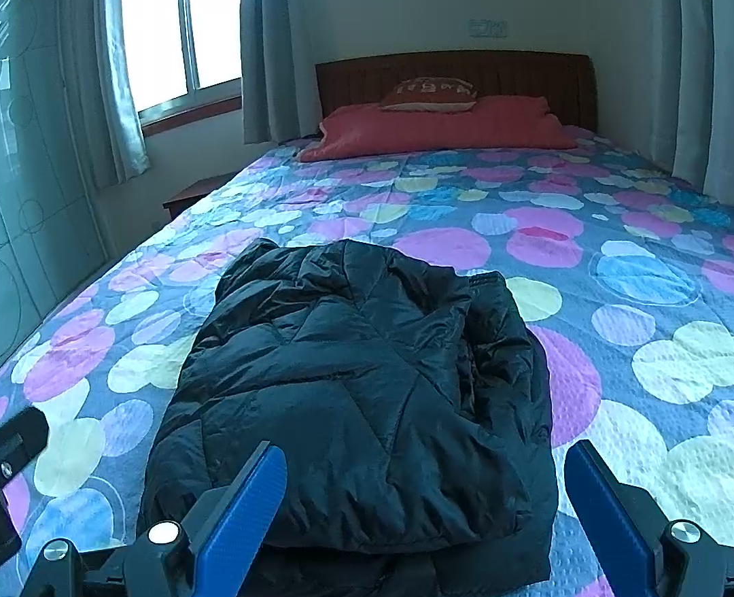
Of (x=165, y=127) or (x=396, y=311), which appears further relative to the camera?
(x=165, y=127)

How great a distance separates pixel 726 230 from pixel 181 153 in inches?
89.91

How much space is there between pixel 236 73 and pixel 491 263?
193.1 cm

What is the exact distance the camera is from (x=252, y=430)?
0.213 metres

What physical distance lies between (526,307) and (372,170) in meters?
0.810

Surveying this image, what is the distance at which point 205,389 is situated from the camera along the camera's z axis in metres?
0.270

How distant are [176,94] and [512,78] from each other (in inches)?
68.25

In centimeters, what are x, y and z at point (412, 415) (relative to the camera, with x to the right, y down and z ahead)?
(2.4, 6.3, 21.9)

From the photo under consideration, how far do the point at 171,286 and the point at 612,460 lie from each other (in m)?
0.666

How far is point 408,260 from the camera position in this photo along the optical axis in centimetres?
35.5

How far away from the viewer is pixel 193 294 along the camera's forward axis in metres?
0.612

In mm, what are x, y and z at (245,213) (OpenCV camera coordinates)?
(-294, -203, 960)

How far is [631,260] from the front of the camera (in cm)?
51.7

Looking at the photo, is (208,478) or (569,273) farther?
(569,273)

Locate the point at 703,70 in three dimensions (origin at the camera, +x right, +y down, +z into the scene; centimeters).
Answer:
(66.2, -50.9, 56.2)

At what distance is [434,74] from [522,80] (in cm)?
37.8

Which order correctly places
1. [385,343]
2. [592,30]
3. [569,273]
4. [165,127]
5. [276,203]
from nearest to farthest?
[385,343]
[569,273]
[276,203]
[592,30]
[165,127]

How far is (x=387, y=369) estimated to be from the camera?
0.252m

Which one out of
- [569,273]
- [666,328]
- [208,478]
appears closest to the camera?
[208,478]

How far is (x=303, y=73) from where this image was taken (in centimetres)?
163.2

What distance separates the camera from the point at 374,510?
18.2cm

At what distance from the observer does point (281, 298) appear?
13.57 inches

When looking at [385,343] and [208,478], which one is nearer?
[208,478]
